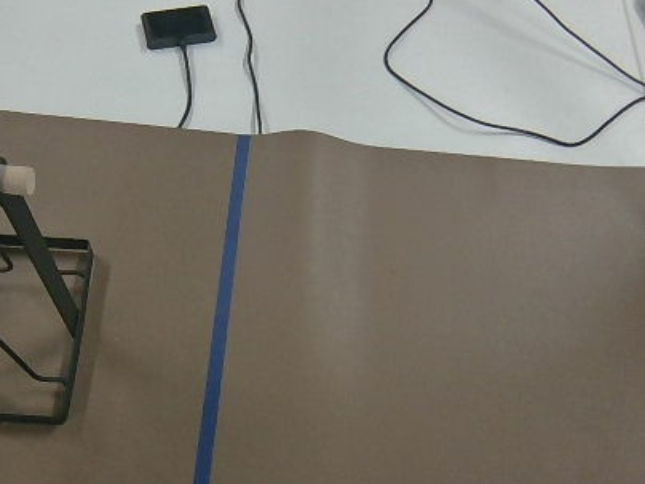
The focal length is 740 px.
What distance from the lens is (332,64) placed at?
801 mm

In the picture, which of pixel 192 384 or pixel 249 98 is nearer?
pixel 192 384

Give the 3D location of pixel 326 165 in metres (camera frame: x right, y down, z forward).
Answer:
(0.003, -0.060, 0.587)

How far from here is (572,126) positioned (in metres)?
0.785

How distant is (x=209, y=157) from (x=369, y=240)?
0.142m

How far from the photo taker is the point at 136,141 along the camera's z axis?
1.917ft

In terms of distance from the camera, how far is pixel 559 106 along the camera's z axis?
31.46 inches

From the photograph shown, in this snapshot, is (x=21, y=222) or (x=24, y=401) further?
(x=24, y=401)

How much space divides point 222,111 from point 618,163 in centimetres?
39.8

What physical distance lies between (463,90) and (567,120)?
0.109 m

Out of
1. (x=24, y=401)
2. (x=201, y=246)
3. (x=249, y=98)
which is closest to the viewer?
(x=24, y=401)

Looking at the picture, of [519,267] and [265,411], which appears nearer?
[265,411]

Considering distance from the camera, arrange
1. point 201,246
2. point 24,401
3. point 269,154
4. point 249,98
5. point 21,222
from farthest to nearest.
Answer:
point 249,98 > point 269,154 > point 201,246 > point 24,401 > point 21,222

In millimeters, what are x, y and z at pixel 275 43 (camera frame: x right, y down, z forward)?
(-51, -213, 809)

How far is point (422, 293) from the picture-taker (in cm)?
53.7

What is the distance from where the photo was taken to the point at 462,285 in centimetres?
54.3

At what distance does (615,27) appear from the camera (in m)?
0.872

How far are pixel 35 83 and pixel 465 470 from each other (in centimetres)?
56.0

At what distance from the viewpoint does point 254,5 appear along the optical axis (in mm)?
838

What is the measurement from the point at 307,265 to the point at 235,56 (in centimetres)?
34.2

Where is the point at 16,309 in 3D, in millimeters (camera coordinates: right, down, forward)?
(-211, 46, 497)

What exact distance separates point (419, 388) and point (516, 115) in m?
0.391

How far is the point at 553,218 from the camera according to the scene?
0.583 m
